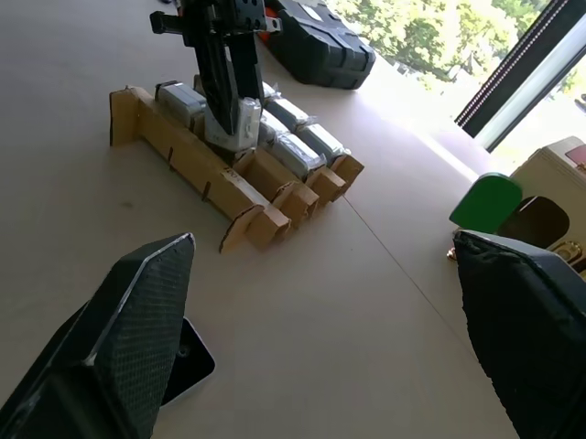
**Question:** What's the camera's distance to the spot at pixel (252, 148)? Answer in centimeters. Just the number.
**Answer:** 30.9

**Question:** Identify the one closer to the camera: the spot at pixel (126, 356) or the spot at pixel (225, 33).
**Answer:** spot at pixel (126, 356)

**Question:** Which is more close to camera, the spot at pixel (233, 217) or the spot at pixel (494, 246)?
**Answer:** spot at pixel (494, 246)

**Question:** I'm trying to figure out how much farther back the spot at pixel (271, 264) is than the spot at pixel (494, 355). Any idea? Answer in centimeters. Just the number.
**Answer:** 21.7

